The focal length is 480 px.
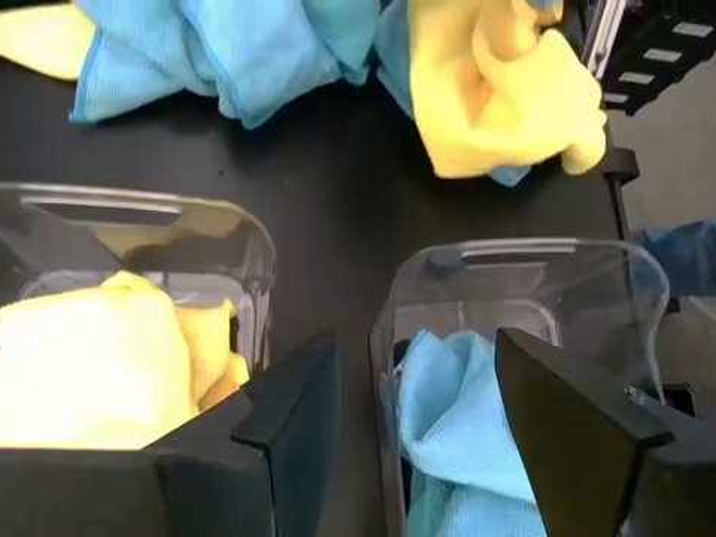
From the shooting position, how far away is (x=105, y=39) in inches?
12.79

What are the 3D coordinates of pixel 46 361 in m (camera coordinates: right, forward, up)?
(-0.139, 0.220, -0.042)

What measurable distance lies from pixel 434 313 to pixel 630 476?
301 millimetres

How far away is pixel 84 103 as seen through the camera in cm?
33.6

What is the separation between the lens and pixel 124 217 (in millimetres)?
254

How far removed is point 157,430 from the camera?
0.21 metres

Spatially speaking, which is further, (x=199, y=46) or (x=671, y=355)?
(x=671, y=355)

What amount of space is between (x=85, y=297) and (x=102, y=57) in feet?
0.60

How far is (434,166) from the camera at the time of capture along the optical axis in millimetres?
358

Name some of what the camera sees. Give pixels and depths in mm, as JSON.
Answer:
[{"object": "teal basket", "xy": [522, 276], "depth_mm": 318}]

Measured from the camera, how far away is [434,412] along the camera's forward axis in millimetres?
274

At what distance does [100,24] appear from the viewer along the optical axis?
12.51 inches

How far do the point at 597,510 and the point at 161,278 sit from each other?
12.33 inches

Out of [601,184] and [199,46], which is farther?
[601,184]

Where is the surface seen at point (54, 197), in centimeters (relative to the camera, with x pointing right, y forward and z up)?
(-14.4, 23.5, 3.4)

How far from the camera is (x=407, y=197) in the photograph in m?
0.38

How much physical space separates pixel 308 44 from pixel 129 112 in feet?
0.47

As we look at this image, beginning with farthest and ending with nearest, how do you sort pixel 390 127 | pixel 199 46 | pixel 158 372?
pixel 390 127 → pixel 199 46 → pixel 158 372
